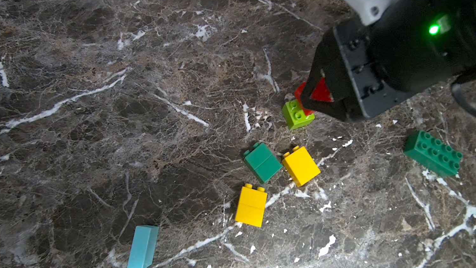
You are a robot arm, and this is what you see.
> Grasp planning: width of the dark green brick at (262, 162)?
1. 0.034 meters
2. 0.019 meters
1
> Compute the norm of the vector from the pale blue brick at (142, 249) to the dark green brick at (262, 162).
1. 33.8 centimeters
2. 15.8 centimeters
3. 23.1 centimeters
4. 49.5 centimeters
2
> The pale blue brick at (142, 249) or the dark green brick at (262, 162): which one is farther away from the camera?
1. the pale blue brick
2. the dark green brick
2
